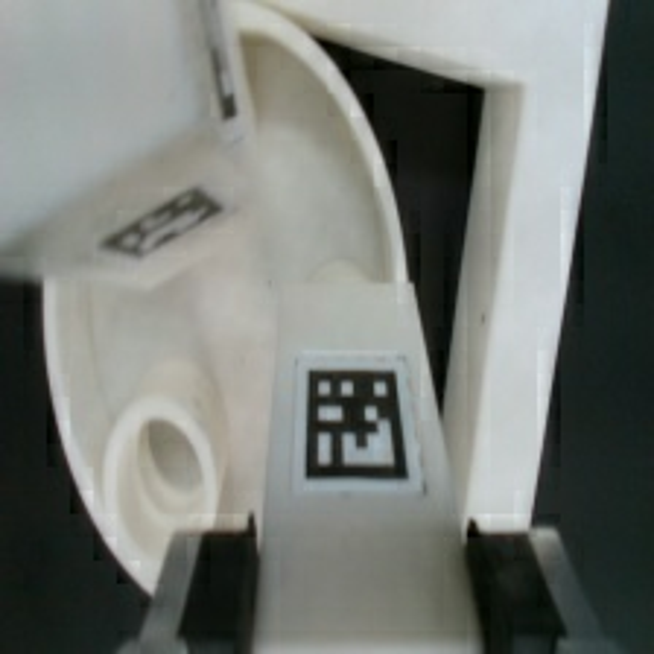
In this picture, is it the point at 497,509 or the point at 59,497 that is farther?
the point at 59,497

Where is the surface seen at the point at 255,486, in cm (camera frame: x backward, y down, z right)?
(-15.9, 3.2, -2.6)

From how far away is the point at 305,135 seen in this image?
14.1 centimetres

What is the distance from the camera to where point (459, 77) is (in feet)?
0.470

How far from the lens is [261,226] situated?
0.146 m

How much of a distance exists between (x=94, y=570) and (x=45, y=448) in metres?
0.030

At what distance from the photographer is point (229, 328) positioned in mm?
152

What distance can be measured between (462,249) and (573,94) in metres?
0.045

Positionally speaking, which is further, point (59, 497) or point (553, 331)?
point (59, 497)

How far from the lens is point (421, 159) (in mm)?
154

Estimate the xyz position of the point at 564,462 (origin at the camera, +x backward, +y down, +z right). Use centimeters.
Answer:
(-17.1, 2.9, 8.6)

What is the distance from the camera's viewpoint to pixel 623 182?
0.158 m

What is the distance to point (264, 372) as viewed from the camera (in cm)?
15.5

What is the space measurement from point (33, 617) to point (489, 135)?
186 mm

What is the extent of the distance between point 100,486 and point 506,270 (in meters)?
0.124

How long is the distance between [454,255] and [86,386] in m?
0.120

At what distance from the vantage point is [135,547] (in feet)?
0.455

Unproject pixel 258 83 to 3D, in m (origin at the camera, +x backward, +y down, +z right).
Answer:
(-0.136, -0.040, -0.022)

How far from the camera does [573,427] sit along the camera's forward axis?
0.557 feet
